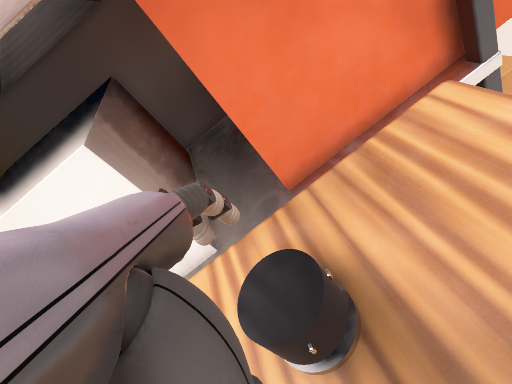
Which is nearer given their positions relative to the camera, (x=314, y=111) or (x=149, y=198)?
(x=149, y=198)

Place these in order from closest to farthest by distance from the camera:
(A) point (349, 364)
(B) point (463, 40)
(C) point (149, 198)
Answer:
(C) point (149, 198), (A) point (349, 364), (B) point (463, 40)

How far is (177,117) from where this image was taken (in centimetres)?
94.6

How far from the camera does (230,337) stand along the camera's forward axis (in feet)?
0.261

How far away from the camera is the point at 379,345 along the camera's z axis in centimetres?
23.4

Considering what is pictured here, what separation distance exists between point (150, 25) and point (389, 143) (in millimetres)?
730

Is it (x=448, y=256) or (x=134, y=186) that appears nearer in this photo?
(x=448, y=256)

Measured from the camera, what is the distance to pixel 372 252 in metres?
0.285

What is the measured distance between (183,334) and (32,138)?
101.1 centimetres

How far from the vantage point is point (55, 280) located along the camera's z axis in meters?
0.054

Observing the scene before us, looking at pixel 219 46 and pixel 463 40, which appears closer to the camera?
pixel 219 46

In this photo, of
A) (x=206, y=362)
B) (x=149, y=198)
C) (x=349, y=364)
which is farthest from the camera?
(x=349, y=364)

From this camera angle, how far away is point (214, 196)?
177 millimetres

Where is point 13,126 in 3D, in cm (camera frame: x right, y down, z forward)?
(-65.7, -17.7, 82.7)

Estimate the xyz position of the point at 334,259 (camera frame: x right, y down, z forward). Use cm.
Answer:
(7.8, 6.7, 30.3)

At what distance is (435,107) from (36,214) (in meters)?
0.556

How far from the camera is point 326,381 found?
9.44 inches

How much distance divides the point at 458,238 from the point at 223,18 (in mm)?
372

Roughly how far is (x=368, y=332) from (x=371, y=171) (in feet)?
0.573

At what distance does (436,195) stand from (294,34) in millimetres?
300

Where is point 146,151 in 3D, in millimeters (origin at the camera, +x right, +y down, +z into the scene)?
(-226, -84, 631)

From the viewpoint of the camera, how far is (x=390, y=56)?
0.504m

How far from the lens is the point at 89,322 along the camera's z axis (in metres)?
0.054
